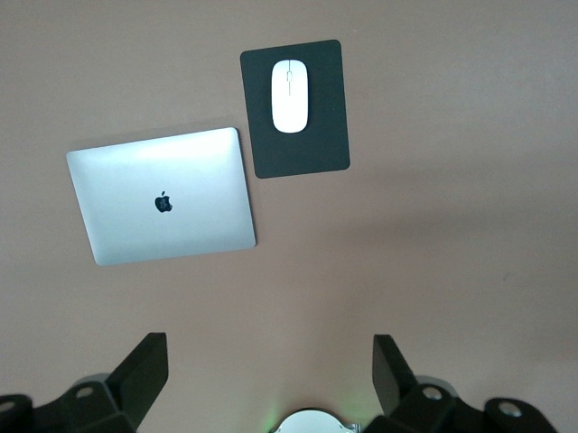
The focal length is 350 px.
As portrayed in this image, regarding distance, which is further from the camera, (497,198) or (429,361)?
(429,361)

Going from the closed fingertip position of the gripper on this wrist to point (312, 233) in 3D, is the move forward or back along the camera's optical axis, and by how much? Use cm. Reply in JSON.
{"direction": "forward", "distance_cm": 46.8}

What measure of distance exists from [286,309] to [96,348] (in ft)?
1.302

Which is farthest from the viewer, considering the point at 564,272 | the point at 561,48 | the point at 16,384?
the point at 16,384

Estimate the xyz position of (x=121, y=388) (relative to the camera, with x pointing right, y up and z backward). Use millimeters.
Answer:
(-56, -55, -114)

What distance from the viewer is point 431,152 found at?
1.948 feet

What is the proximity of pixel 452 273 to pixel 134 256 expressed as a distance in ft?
1.936

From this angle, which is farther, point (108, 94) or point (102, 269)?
point (102, 269)

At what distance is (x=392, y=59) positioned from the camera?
0.563 m

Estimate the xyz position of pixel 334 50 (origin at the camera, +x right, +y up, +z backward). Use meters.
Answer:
(0.069, 0.275, -0.561)

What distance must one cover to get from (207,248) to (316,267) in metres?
0.203

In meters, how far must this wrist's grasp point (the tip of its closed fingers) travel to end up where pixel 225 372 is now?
0.606

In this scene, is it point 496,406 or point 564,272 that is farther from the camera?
point 564,272

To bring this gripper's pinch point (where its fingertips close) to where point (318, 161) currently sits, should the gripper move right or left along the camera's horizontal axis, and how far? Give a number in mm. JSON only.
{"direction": "right", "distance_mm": 56}

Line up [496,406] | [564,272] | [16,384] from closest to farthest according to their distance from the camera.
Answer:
[496,406], [564,272], [16,384]

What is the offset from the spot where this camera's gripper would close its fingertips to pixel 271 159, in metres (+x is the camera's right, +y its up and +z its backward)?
(-0.025, 0.168, -0.440)

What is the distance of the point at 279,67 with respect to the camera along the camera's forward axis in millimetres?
555

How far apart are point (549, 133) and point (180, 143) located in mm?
622

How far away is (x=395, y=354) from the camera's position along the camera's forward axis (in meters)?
0.131

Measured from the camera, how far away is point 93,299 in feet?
2.216

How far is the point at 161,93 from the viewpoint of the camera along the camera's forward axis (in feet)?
1.918

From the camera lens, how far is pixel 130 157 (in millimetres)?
602

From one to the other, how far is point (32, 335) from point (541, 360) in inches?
39.81

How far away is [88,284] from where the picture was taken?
0.668 metres

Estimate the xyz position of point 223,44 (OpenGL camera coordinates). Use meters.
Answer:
(-0.111, 0.286, -0.565)

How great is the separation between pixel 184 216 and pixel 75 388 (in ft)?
1.758

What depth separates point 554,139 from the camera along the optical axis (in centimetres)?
58.2
